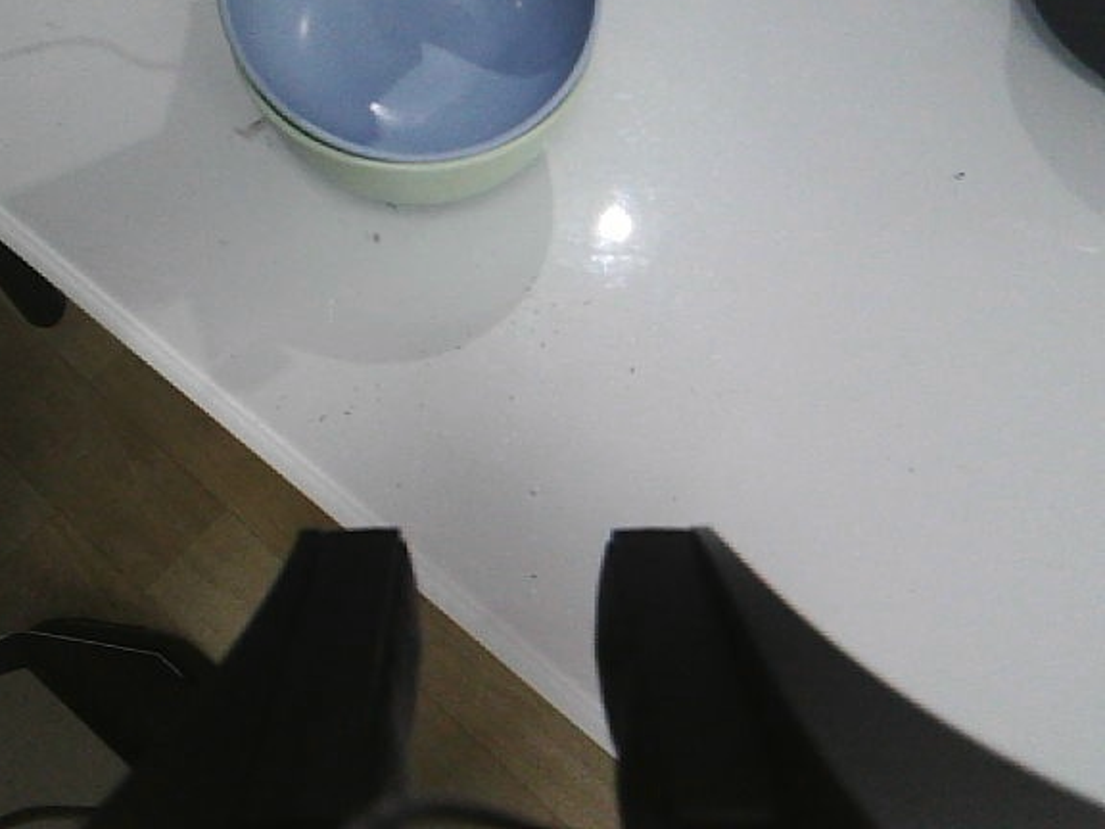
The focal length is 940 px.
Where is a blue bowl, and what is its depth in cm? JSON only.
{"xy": [424, 37], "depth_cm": 39.0}
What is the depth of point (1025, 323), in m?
0.369
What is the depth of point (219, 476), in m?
1.155
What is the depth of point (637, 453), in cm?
34.2
